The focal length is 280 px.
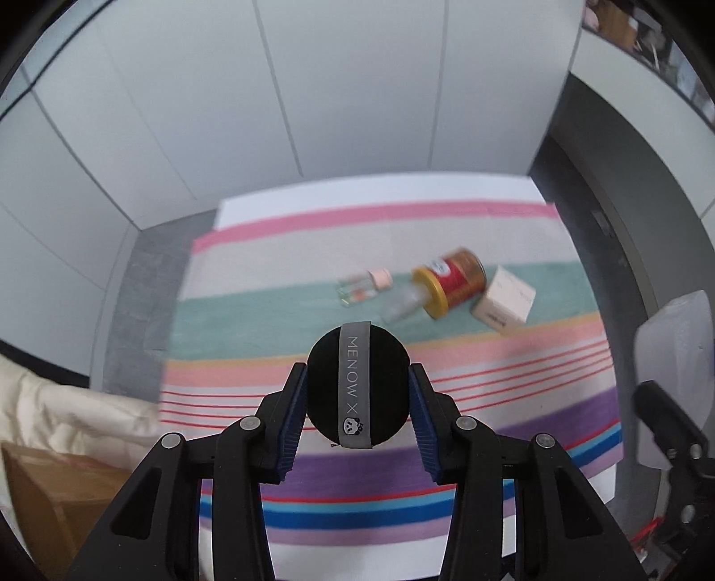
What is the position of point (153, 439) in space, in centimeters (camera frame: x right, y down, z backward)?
(-24.2, 16.1, -23.1)

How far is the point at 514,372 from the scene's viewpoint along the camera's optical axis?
0.264m

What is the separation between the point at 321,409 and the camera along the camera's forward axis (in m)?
0.109

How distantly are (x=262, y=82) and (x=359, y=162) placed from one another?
1.454ft

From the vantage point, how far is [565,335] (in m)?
0.273

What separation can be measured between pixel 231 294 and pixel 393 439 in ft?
0.837

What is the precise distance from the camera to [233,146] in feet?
2.442

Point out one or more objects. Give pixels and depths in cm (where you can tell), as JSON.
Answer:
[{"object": "beige carton", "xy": [505, 301], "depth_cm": 24.4}, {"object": "clear jar", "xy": [402, 306]}, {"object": "round black case", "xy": [357, 386], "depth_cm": 10.9}, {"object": "cream cushion", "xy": [67, 402]}, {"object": "striped cloth", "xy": [312, 322], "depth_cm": 30.3}, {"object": "pink cap", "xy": [381, 279], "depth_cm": 29.5}]

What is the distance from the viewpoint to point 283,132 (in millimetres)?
726

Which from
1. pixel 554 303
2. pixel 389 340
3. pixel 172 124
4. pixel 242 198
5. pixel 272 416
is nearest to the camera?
pixel 272 416

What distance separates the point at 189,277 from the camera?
340mm

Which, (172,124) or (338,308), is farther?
(172,124)

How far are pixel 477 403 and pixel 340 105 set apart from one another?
2.674ft

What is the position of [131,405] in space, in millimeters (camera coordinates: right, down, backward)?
(-263, 119, -224)

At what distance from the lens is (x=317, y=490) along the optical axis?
0.230m

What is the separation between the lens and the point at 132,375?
0.748 metres

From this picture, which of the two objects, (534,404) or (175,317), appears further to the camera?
(175,317)

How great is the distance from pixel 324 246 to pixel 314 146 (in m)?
0.640
